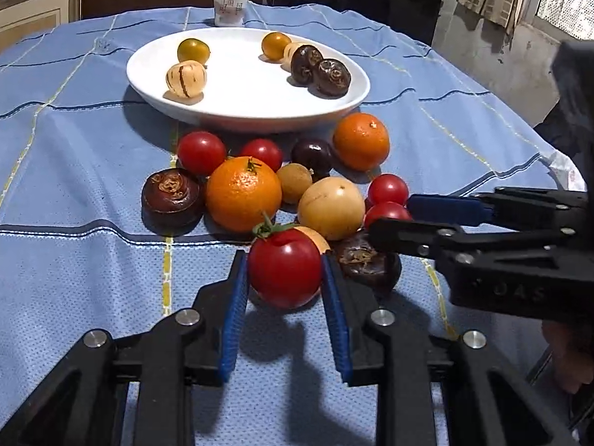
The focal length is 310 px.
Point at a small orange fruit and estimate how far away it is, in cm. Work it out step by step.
Location: (242, 190)
Endpoints: (209, 213), (275, 173)
Size in the image = sqrt((275 - 209)^2 + (213 - 173)^2) = 77 px
Actual size ≈ 4.5 cm
Depth = focal length * actual size / size in the image = 310 * 4.5 / 77 = 18.1 cm
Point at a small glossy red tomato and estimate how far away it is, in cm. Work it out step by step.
Location: (200, 151)
Endpoints: (183, 167), (217, 136)
Size in the image = sqrt((217 - 183)^2 + (167 - 136)^2) = 46 px
Actual size ≈ 2.8 cm
Depth = focal length * actual size / size in the image = 310 * 2.8 / 46 = 18.9 cm
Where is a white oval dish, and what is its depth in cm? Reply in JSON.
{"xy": [247, 95], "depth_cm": 30.4}
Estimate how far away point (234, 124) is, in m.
0.221
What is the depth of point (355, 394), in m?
0.121
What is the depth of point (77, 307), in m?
0.129
